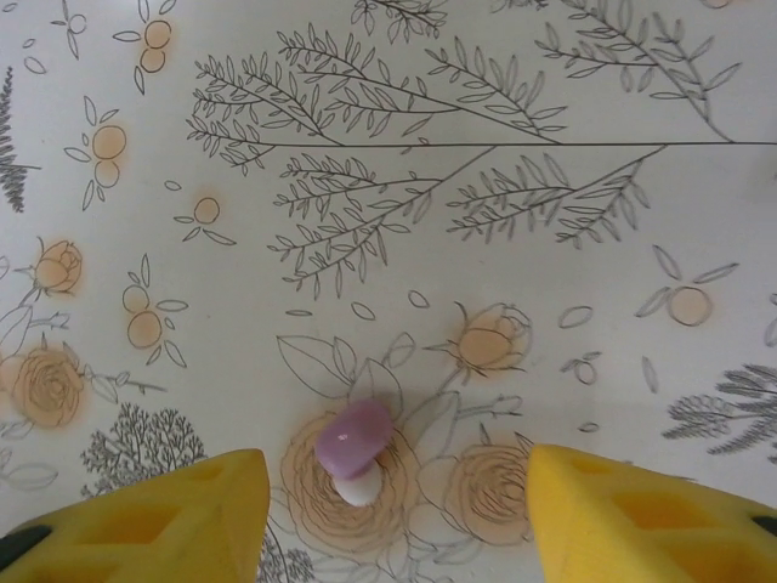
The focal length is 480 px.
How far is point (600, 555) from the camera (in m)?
0.06
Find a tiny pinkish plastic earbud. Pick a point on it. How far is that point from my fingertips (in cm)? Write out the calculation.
Where the fingertips would meet: pixel (398, 471), depth ~ 9.3 cm
Tiny pinkish plastic earbud: pixel (349, 443), depth ~ 11.7 cm
Forward = object depth - fingertip depth = 11.7 - 9.3 = 2.4 cm
Right of the fingertips ~ -1.2 cm
Down from the fingertips ~ 0.2 cm
Distance = sqrt(forward**2 + right**2 + down**2) = sqrt(2.4**2 + (-1.2)**2 + 0.2**2) = 2.7 cm
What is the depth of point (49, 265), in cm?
15.6
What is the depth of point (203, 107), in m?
0.14
